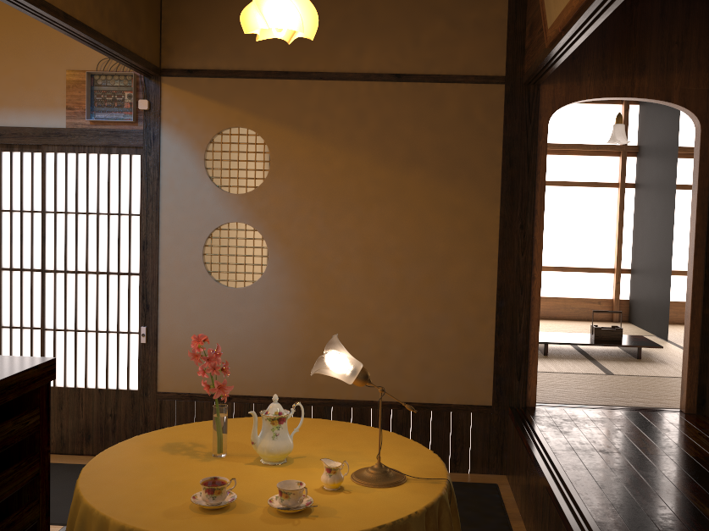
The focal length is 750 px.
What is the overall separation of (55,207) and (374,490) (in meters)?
3.26

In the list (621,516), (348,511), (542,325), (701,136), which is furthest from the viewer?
(542,325)

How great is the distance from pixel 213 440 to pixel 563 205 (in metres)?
11.0

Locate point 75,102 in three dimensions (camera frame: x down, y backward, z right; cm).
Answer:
(-103, -478, -176)

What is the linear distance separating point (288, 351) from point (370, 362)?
0.53m

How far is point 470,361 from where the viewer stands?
4707mm

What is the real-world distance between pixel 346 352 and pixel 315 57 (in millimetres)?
3162

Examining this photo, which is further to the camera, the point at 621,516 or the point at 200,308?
the point at 200,308

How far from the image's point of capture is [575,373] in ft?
19.0

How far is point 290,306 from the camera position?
4.77 metres

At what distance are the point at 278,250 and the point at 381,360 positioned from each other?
954mm

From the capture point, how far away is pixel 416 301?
15.4 feet

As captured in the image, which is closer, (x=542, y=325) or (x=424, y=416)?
(x=424, y=416)

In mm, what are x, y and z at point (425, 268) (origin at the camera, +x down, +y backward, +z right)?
(16, -4690, 446)

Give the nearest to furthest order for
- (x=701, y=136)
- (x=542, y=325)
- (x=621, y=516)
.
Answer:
(x=621, y=516) → (x=701, y=136) → (x=542, y=325)

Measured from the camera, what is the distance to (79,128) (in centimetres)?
478

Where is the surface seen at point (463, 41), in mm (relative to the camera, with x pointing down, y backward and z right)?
(-1377, -4579, 670)

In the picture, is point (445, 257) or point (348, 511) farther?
point (445, 257)

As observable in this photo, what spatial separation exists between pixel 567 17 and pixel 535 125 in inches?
56.6

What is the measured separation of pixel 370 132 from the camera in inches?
183

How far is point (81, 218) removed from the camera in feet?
22.0

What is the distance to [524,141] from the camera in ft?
15.0

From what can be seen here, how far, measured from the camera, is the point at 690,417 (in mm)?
4553
